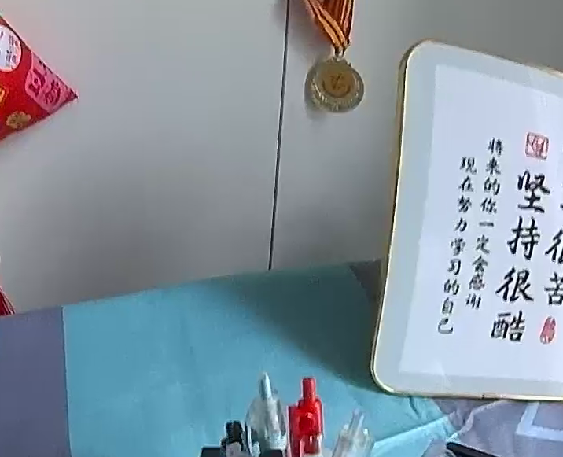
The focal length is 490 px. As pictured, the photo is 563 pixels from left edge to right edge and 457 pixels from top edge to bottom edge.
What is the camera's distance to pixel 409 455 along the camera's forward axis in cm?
27.6

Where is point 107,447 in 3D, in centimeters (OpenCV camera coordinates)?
(-10.9, 13.2, 26.2)

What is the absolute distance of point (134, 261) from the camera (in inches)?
23.79

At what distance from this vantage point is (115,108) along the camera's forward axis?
1.611 feet

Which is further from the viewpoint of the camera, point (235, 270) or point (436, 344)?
point (235, 270)

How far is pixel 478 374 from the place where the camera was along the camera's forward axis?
315 mm

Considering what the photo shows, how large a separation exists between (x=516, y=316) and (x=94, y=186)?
45.4 cm

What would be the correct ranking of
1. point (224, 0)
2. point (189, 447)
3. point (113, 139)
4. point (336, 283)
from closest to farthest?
point (189, 447) → point (336, 283) → point (224, 0) → point (113, 139)

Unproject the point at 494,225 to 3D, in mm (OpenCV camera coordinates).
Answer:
(141, -8, 299)

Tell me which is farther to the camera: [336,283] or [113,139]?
[113,139]

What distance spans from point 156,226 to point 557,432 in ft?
1.604

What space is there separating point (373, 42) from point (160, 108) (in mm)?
251

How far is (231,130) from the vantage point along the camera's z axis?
549mm

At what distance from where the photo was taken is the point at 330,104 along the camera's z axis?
0.552 meters

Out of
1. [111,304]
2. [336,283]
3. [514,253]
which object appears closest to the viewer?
[514,253]

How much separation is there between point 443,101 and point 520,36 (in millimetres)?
409

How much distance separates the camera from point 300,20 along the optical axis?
1.634 ft

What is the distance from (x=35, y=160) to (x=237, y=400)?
14.36 inches

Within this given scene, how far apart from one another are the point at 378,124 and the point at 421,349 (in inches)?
14.10

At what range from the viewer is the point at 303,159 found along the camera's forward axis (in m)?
0.597

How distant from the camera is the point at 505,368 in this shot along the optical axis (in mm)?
314

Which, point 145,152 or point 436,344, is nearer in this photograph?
point 436,344

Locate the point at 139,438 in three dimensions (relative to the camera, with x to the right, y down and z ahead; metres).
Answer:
(-0.089, 0.128, 0.270)
